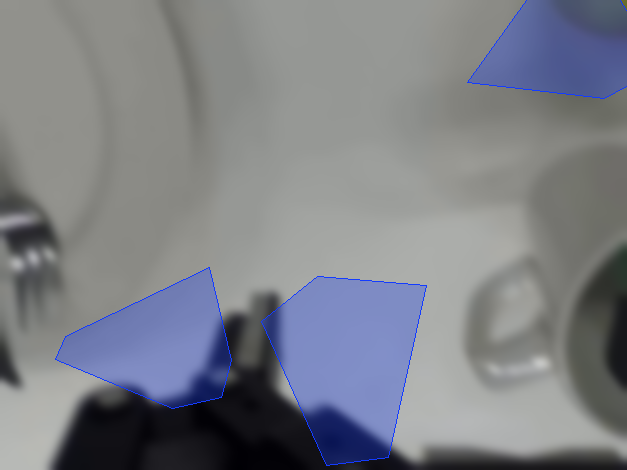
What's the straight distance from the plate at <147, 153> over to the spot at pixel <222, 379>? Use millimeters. I'd say 179 millimetres.
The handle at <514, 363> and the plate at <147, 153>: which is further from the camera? The plate, it's more distant.
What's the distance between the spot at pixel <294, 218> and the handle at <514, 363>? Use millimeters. Close to 126 millimetres.
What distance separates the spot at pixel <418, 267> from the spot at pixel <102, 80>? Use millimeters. It comes to 170 millimetres.
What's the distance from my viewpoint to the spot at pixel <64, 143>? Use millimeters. Its depth is about 282 millimetres.
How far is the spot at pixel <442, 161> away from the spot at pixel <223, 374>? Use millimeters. They're about 191 millimetres apart.
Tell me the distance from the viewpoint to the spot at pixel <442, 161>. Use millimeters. Depth: 279 millimetres.
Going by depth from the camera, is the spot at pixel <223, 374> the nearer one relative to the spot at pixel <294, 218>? yes
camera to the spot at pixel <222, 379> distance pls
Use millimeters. Close to 113 millimetres.
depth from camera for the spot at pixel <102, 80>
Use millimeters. I'd say 266 millimetres.
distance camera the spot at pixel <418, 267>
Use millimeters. Estimated at 300 millimetres.
